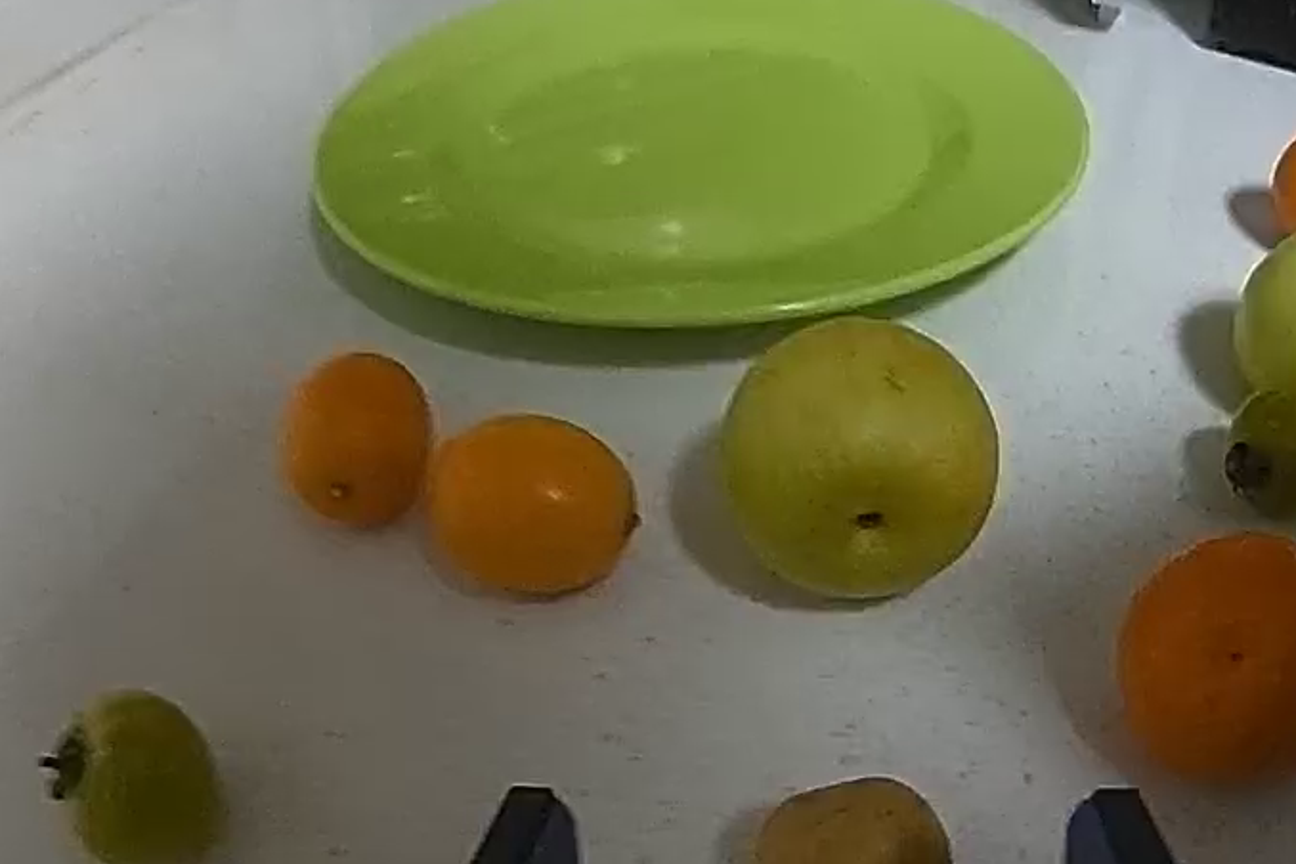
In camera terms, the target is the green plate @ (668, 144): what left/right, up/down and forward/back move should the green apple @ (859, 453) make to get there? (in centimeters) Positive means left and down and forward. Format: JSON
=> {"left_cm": 5.1, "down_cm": -9.8, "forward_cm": 14.3}
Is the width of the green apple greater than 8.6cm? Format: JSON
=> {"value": false}
